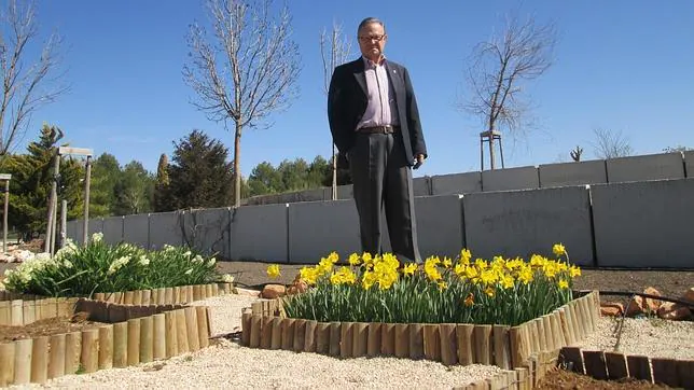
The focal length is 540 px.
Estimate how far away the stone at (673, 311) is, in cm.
401.6
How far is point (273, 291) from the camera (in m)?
5.82
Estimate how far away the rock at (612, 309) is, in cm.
430.1
